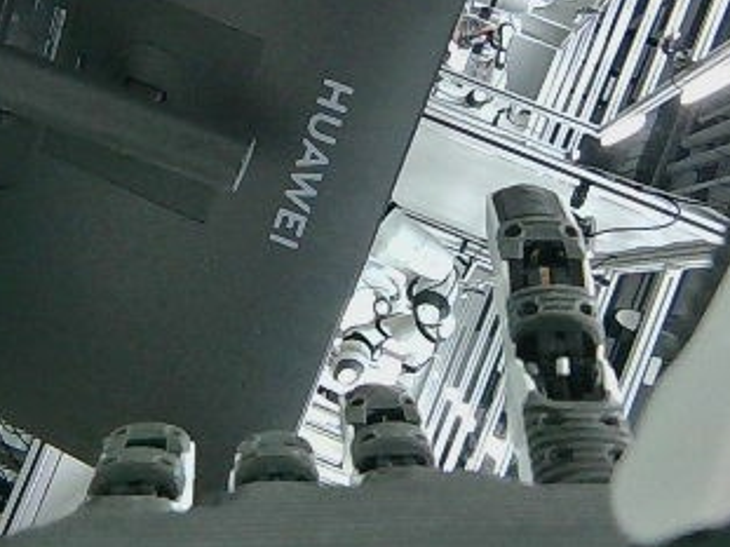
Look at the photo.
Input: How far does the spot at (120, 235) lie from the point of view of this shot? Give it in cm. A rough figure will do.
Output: 67 centimetres
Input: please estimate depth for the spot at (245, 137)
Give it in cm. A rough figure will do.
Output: 58 centimetres
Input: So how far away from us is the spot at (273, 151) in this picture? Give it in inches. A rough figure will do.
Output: 25 inches
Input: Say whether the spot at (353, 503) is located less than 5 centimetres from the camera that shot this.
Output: No
